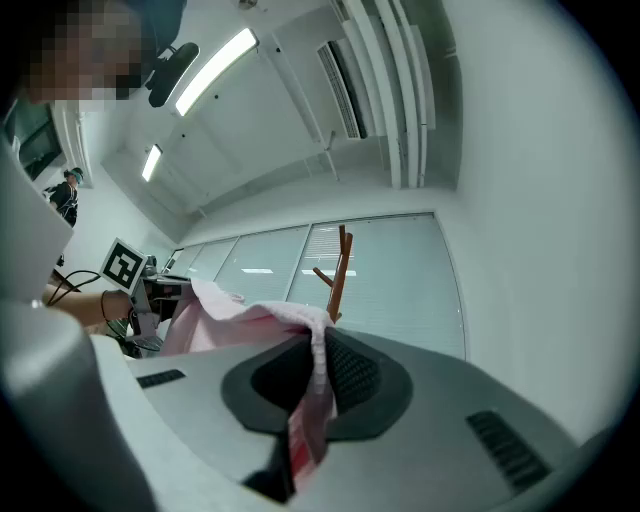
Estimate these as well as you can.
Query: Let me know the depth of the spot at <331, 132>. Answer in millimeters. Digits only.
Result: 1527
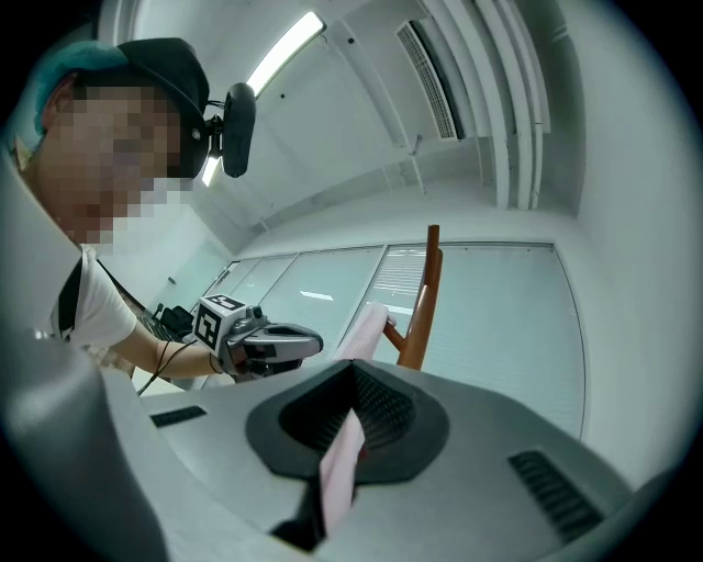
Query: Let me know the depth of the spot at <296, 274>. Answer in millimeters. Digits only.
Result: 1451
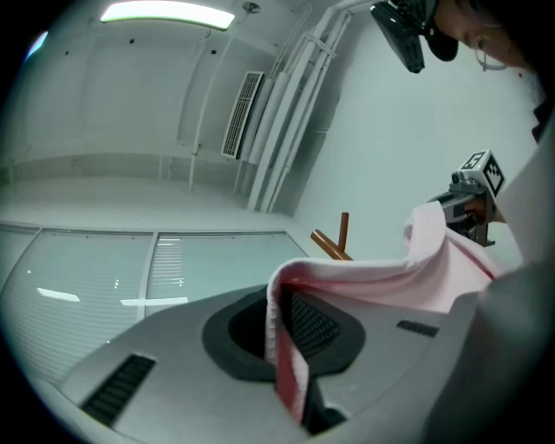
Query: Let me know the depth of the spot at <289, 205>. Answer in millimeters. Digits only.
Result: 1703
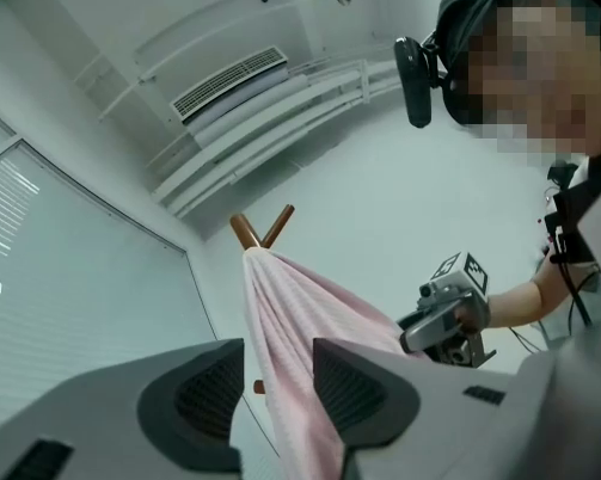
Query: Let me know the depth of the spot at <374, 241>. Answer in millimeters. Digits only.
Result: 1114
